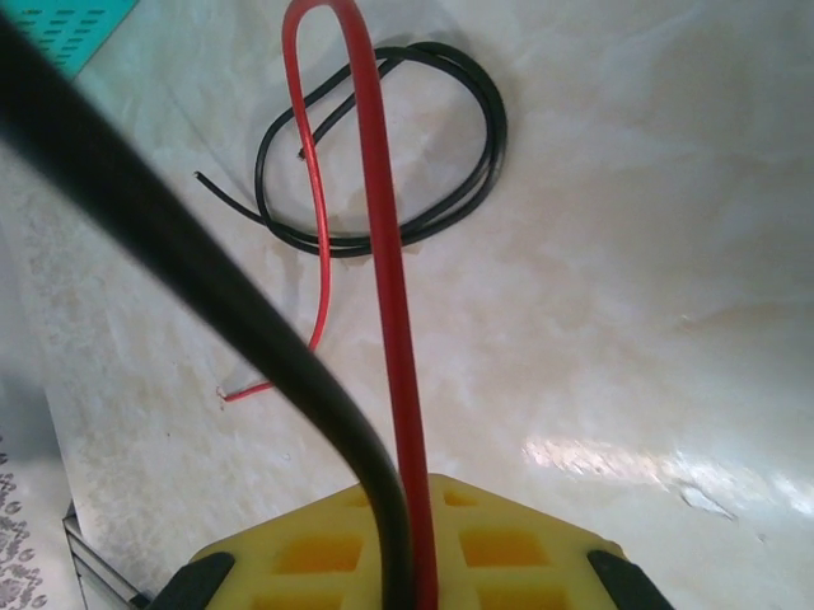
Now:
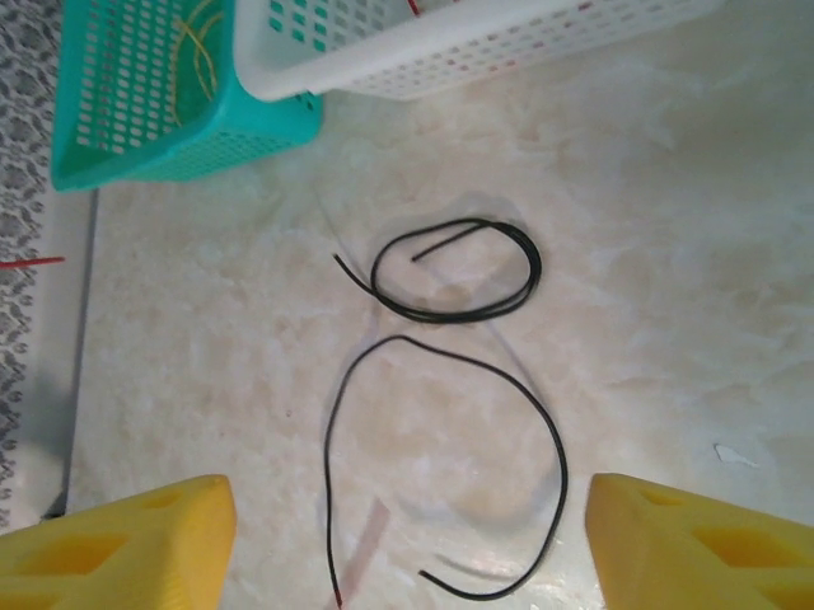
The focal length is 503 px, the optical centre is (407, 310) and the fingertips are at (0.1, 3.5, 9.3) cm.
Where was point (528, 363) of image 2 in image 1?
[516, 301]
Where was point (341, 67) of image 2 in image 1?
out of view
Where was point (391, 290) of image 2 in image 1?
[287, 212]
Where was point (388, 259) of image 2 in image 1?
[272, 162]
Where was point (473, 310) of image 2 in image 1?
[409, 222]
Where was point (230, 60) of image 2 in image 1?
out of view
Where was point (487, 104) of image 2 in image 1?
out of view
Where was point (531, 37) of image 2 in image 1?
out of view
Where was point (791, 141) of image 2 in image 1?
out of view
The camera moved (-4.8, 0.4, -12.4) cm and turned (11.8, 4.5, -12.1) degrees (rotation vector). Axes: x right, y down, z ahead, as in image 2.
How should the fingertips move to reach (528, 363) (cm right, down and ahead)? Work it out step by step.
Match in image 1: (516, 301)
Lens distortion: small
Corrected for the turn = (516, 301) rotated by (-11.8, -4.5, 12.1) degrees = (466, 424)
Shift in x = 466 - 528 = -62 px
Pixels from centre = 466 - 407 = 59 px
Depth = (focal length · move right - pixels from centre · move ahead) / shift = (503 · (-4.8) - 59 · (-12.4)) / (-62) = (-2414.4 - (-731.6)) / (-62) = -1682.8 / (-62) = 27.1 cm
Right of the camera = (x - centre x) · depth / focal length = (528 - 407) · 27.1 / 503 = 6.5 cm
Down from the camera = (y - centre y) · depth / focal length = (363 - 310) · 27.1 / 503 = 2.9 cm
From the fingertips = (right, down, depth) - fingertips = (6.5, 2.9, 27.1) - (0.1, 3.5, 9.3) = (6.4, -0.6, 17.8) cm
Would the fingertips close on that exact spot? no
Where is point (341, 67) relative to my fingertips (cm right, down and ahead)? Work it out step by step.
Match in image 1: out of view, so can't triangulate
Estimated depth ≈ 22.1 cm
Right of the camera = (x - centre x) · depth / focal length = (341 - 407) · 22.1 / 503 = -2.9 cm
Down from the camera = (y - centre y) · depth / focal length = (67 - 310) · 22.1 / 503 = -10.7 cm
From the fingertips = (right, down, depth) - fingertips = (-2.9, -10.7, 22.1) - (0.1, 3.5, 9.3) = (-3.0, -14.2, 12.8) cm
Would the fingertips close on that exact spot? no
